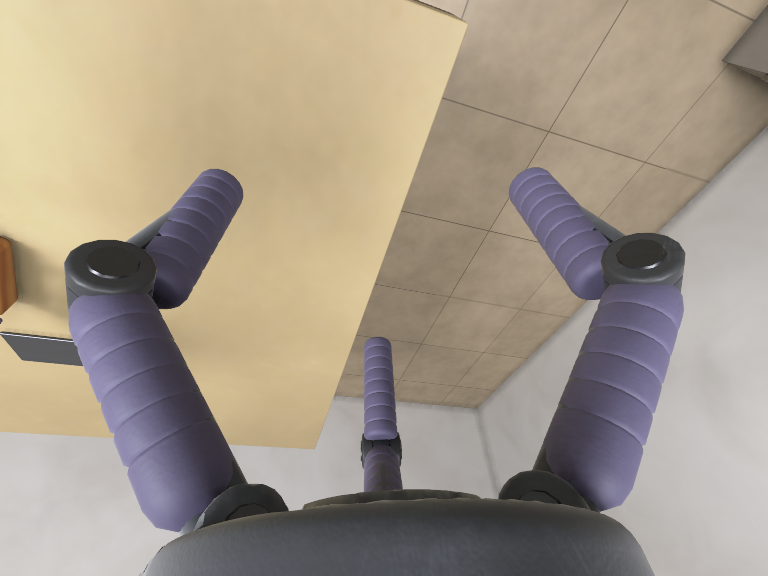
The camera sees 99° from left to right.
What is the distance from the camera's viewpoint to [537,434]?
6.392 feet

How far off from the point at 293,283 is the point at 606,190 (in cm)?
135.2

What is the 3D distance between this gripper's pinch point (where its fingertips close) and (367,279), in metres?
0.360

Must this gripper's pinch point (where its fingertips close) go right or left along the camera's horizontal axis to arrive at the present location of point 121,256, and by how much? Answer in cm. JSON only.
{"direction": "left", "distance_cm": 4.9}

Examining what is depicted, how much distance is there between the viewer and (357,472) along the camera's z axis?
2.054m

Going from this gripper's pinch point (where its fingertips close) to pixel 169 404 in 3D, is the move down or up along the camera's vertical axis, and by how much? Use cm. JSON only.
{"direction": "down", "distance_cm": 3.3}

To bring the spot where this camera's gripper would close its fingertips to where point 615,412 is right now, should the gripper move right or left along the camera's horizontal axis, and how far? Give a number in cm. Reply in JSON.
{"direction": "right", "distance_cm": 4.1}

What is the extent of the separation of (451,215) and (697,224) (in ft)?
3.185

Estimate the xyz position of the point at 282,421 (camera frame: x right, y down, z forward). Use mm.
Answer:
(-250, 328, 812)

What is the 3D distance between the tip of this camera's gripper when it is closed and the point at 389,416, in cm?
6.8

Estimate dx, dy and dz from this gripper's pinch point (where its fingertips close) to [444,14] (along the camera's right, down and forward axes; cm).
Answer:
(5.3, -21.7, 14.9)

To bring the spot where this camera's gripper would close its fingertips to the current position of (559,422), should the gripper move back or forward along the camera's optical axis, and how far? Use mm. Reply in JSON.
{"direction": "back", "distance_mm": 70}

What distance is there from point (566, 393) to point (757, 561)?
5.427ft

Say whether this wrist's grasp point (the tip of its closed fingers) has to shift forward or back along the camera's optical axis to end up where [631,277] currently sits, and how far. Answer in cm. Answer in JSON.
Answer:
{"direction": "back", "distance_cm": 6.3}

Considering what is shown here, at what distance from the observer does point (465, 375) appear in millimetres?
2254

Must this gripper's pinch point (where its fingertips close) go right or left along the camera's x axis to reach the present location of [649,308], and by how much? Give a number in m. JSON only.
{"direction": "right", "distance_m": 0.052}

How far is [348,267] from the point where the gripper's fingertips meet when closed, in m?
0.345

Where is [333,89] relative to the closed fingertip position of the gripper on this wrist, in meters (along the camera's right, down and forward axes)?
(-0.046, -0.175, 0.184)

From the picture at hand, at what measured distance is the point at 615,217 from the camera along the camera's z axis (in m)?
1.394

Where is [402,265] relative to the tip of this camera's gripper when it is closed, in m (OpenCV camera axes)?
(0.088, -0.091, 1.401)
